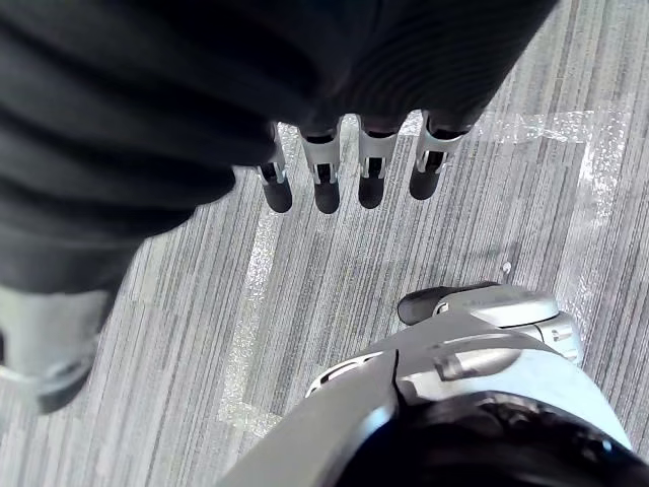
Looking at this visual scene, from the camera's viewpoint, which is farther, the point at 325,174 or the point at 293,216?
the point at 293,216

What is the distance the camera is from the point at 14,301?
8.9cm

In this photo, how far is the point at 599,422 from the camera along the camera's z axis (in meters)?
0.114

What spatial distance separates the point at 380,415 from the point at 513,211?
21.33 inches

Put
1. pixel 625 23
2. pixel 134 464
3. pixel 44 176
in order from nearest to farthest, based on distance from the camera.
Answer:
1. pixel 44 176
2. pixel 625 23
3. pixel 134 464

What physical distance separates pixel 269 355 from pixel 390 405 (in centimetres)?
57.8

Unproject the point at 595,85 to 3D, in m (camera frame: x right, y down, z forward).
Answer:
(0.460, -0.280, 0.496)

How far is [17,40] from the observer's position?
0.043 metres

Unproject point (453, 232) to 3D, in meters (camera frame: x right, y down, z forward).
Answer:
(0.245, -0.041, 0.548)

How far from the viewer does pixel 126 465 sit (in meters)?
0.732

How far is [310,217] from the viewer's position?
2.081 feet

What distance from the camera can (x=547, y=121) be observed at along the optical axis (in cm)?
51.4

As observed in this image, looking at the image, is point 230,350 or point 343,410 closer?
point 343,410

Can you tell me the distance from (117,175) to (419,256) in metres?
0.553

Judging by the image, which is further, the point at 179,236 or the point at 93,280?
the point at 179,236

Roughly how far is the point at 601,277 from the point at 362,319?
1.280 feet

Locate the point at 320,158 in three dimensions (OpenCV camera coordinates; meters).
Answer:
(0.002, -0.045, 0.143)

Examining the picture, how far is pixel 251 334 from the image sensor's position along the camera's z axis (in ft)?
2.171

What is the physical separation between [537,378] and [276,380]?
0.588 meters

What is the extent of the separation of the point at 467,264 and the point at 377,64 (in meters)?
0.539

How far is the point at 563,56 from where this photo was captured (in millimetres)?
511

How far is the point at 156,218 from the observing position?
7.2 centimetres

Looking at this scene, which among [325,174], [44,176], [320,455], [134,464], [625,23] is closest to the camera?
[44,176]
